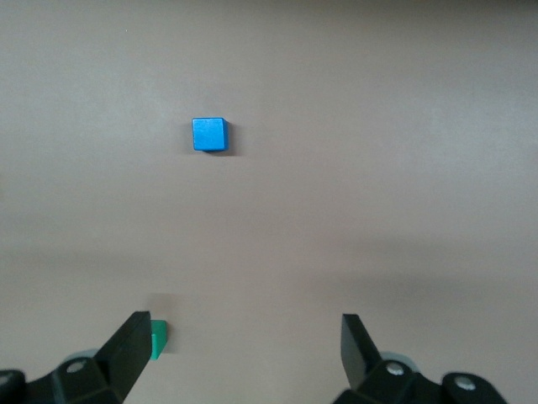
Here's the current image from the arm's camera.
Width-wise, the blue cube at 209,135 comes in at 2.2 inches.
